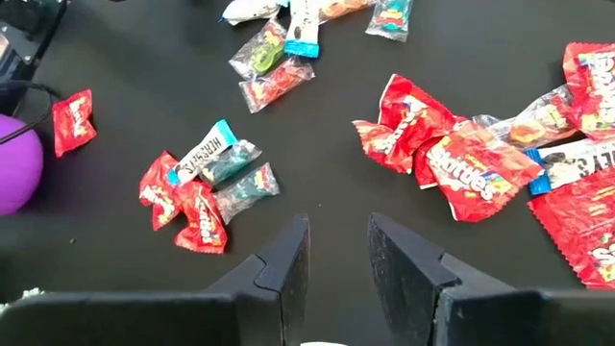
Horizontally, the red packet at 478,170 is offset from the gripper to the right.
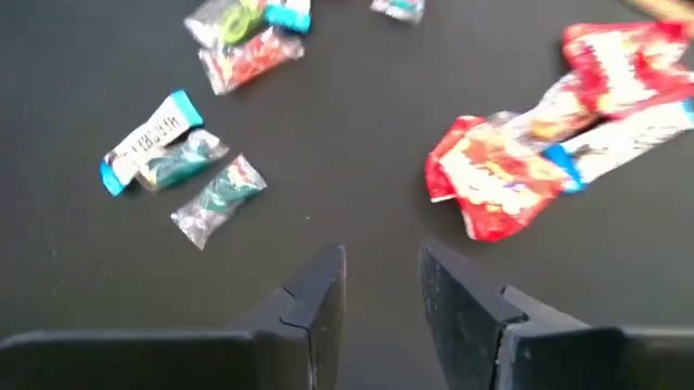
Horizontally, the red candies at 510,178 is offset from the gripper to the right.
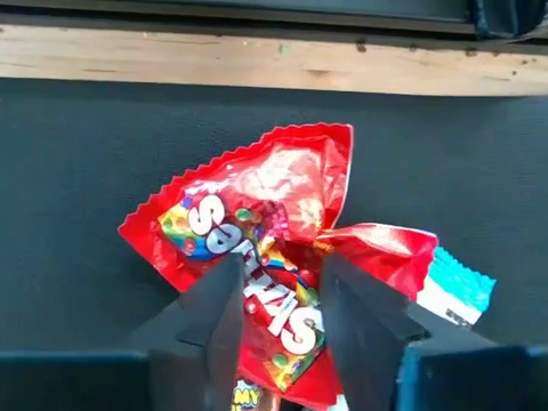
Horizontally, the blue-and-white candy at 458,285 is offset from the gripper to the right.
